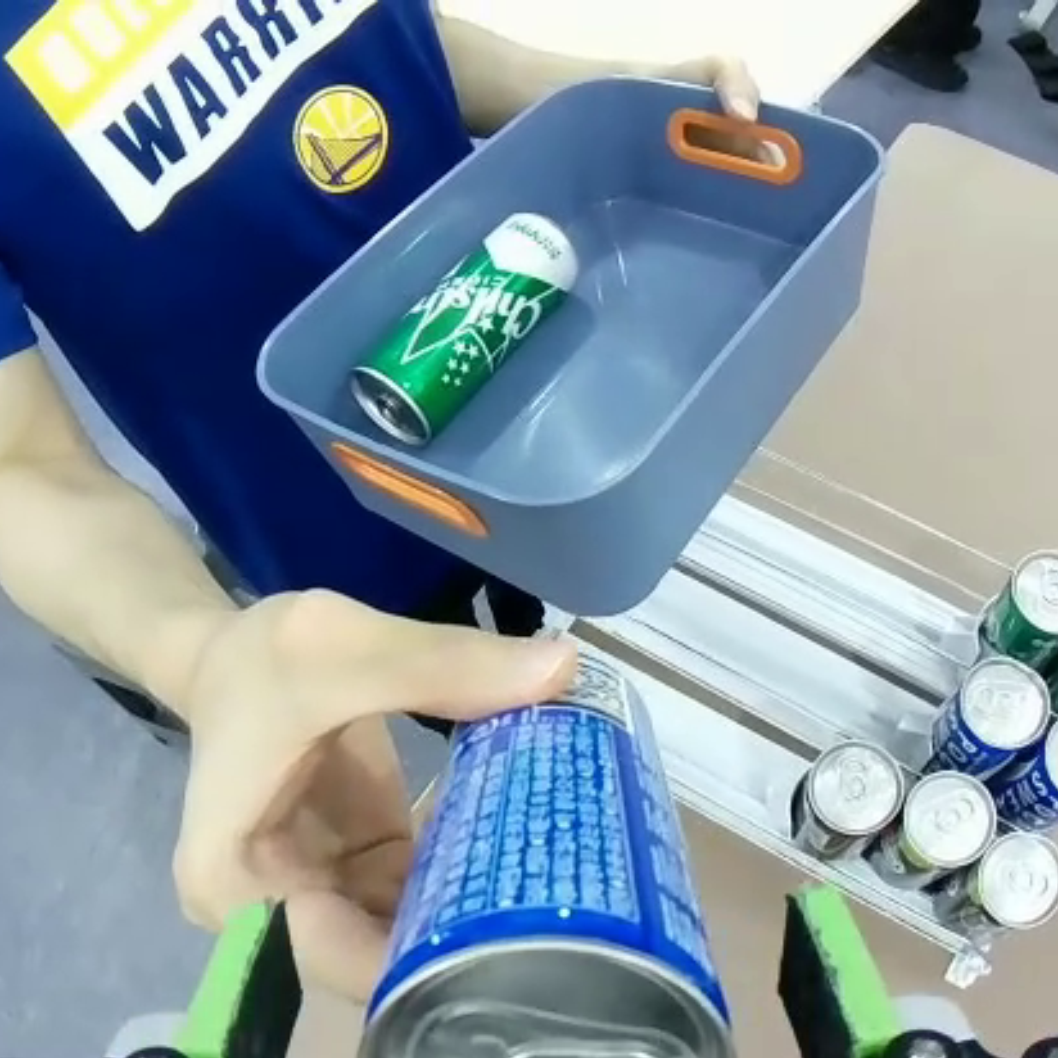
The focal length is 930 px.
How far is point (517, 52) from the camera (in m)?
0.545
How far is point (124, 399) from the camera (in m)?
0.498
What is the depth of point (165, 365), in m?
0.490
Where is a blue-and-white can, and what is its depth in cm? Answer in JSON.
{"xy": [550, 938], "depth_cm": 13.5}
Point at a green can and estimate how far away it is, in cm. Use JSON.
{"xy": [463, 332], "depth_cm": 42.8}
